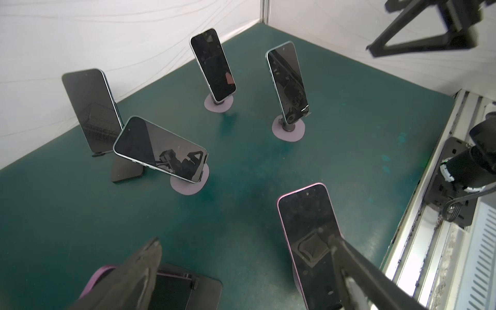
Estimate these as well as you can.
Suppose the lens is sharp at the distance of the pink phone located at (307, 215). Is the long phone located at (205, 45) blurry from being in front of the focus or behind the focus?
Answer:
Behind the focus.
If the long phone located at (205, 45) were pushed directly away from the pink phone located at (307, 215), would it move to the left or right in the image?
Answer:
Left.
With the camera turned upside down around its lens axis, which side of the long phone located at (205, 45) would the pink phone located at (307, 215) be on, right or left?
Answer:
Left.
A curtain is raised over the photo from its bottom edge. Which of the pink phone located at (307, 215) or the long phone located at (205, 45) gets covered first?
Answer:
The pink phone.
